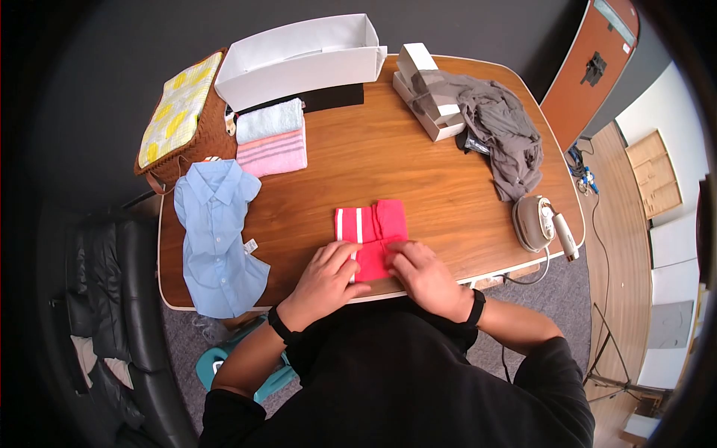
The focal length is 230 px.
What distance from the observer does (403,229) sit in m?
0.47

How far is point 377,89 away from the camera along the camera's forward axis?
562 millimetres

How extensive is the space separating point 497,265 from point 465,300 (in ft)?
0.58

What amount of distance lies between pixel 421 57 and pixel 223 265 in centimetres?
68.7

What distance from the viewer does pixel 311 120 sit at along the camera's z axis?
551mm

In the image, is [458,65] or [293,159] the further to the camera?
[458,65]

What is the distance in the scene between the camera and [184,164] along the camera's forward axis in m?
0.39

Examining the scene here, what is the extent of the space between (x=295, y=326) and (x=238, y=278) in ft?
0.64

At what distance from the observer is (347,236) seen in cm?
47.5

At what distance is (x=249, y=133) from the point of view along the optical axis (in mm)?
481

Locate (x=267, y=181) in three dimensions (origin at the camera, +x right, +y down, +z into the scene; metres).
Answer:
(-0.239, -0.119, 0.509)

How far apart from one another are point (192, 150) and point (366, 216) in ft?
1.37

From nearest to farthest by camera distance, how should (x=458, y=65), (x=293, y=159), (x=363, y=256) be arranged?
(x=363, y=256) → (x=293, y=159) → (x=458, y=65)

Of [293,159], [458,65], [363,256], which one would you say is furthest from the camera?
[458,65]

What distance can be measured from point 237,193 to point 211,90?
0.27 metres

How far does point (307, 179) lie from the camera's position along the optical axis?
1.673 ft

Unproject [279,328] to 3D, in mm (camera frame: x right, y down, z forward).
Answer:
(-147, 164, 344)

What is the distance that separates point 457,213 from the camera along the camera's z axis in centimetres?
49.1

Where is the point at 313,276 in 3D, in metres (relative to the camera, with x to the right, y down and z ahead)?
(-0.090, 0.077, 0.380)

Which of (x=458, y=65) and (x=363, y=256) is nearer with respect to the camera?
(x=363, y=256)

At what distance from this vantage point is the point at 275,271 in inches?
18.42

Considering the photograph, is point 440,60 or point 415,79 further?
point 440,60

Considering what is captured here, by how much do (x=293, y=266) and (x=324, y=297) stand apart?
0.444 ft
